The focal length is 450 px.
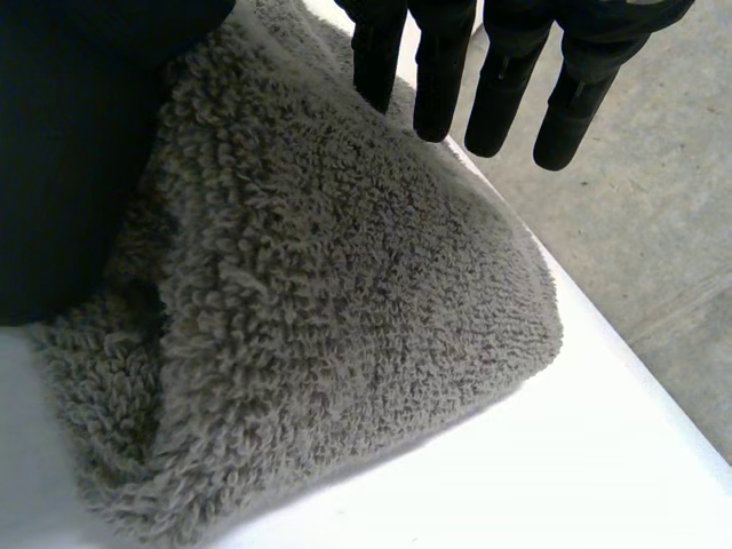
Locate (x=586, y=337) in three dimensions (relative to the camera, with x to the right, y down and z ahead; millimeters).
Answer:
(205, 61, 410)

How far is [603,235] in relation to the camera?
2.043ft

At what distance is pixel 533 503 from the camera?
15.8 cm

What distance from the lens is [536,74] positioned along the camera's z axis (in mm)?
726

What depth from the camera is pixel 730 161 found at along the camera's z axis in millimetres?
541

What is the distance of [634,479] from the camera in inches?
9.45

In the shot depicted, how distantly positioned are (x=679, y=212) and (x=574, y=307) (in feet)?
0.73

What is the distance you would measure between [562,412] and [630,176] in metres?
0.50

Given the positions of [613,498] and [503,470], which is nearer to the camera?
[503,470]

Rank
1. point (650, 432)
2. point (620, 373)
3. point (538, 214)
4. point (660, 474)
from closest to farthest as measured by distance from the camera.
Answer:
point (660, 474) → point (650, 432) → point (620, 373) → point (538, 214)

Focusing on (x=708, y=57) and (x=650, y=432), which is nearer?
(x=650, y=432)

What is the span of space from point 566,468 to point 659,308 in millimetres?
471

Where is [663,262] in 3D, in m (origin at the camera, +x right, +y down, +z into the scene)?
(0.385, -0.011, 0.569)

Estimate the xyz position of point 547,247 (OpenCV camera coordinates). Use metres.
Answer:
(0.275, -0.035, 0.669)

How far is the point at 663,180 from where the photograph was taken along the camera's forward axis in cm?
58.4

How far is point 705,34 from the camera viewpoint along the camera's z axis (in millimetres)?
580

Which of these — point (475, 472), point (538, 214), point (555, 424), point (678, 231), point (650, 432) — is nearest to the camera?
point (475, 472)

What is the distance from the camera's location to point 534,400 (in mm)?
222

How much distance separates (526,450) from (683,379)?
48.1 cm

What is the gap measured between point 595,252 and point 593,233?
26mm

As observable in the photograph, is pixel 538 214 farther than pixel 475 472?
Yes

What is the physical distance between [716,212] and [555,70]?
321 millimetres

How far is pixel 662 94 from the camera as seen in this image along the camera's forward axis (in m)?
0.60
